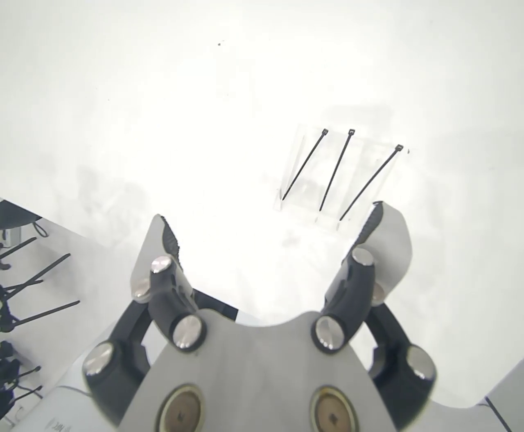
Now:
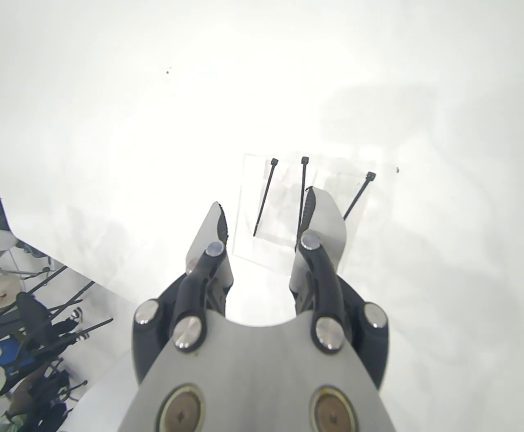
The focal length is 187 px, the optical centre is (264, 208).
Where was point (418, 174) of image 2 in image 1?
[425, 154]
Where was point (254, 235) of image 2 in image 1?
[283, 199]
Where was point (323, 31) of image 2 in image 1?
[371, 31]
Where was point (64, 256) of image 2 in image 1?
[62, 217]
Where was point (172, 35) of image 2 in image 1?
[232, 8]
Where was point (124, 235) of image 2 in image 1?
[144, 196]
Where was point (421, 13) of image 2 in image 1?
[446, 32]
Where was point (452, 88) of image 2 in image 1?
[459, 91]
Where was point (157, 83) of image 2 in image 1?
[209, 50]
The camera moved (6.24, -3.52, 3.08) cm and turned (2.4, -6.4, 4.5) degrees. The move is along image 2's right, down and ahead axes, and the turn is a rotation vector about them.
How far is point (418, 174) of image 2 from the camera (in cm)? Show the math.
Same point in image 1: (425, 154)
Lens distortion: small
Corrected for the turn = (425, 154) rotated by (-2.4, 6.4, -4.5) degrees = (458, 142)
Shift in x = 458 − 418 = 40 px
Pixels from centre = 458 − 264 = 194 px
Depth = (focal length × move right − pixels from centre × move ahead) ÷ shift = (187 × 6.24 − 194 × 3.08) ÷ 40 = (1166.88 − 597.52) ÷ 40 = 569.36 ÷ 40 = 14.2 cm
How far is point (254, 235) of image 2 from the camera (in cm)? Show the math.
Same point in image 1: (283, 199)
Lens distortion: small
Corrected for the turn = (283, 199) rotated by (-2.4, 6.4, -4.5) degrees = (304, 204)
Shift in x = 304 − 254 = 50 px
Pixels from centre = 304 − 264 = 40 px
Depth = (focal length × move right − pixels from centre × move ahead) ÷ shift = (187 × 6.24 − 40 × 3.08) ÷ 50 = (1166.88 − 123.2) ÷ 50 = 1043.68 ÷ 50 = 20.9 cm
